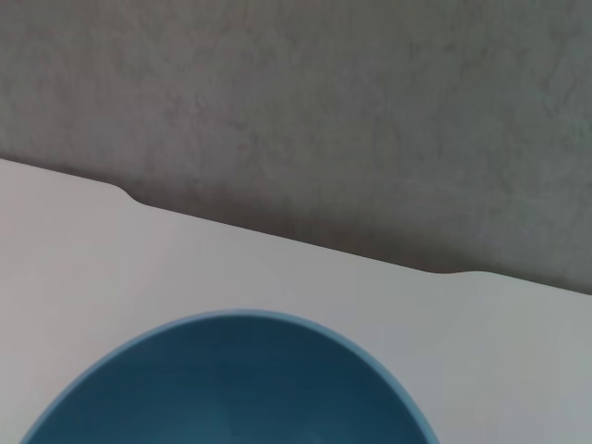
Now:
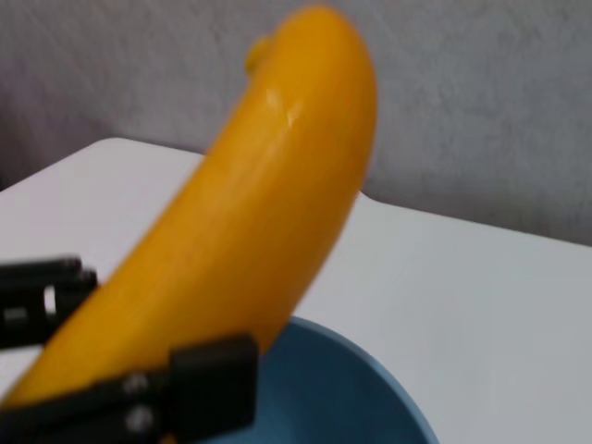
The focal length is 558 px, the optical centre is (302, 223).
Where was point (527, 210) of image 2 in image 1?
[277, 215]
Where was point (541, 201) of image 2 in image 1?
[287, 207]
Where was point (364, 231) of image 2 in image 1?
[121, 231]
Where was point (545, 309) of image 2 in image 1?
[269, 301]
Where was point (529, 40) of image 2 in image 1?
[266, 61]
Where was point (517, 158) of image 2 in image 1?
[265, 167]
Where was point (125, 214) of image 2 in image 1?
out of view
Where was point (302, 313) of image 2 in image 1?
[34, 311]
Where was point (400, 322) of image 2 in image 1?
[134, 317]
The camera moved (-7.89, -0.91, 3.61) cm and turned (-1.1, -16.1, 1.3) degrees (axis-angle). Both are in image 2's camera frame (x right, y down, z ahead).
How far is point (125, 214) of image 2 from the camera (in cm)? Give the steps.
Match in image 1: out of view, so can't triangulate
Estimated depth ≈ 63.3 cm
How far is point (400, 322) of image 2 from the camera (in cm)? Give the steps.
Match in image 1: (134, 317)
Lens distortion: small
Without the rotation = (134, 317) rotated by (1.1, 16.1, -1.3) degrees = (298, 304)
Parallax in x = 298 - 400 = -102 px
Pixels from centre = 298 - 302 = -4 px
Depth = (focal length * move right - pixels from centre * move ahead) / parallax = (558 * (-7.89) - (-4) * 3.61) / (-102) = (-4402.62 - (-14.44)) / (-102) = -4388.18 / (-102) = 43.0 cm
